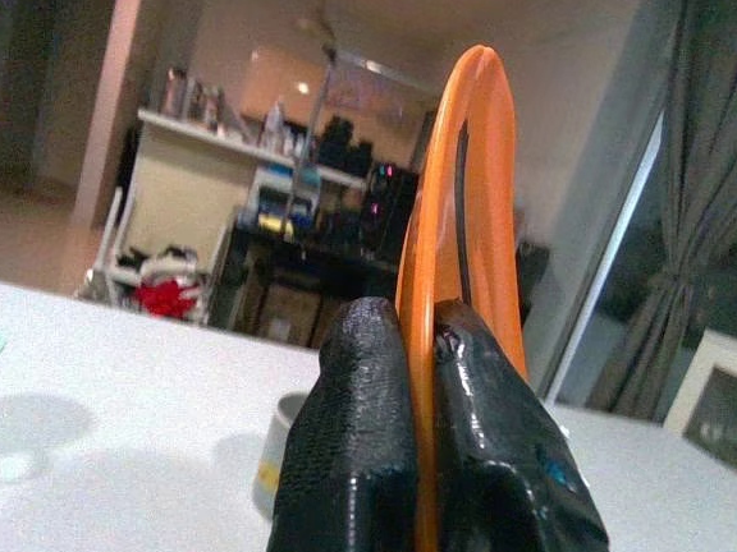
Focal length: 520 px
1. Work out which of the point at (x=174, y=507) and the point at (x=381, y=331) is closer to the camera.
the point at (x=381, y=331)
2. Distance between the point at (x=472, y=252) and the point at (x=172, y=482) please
12.4 in
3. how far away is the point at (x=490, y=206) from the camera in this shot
7.3 in
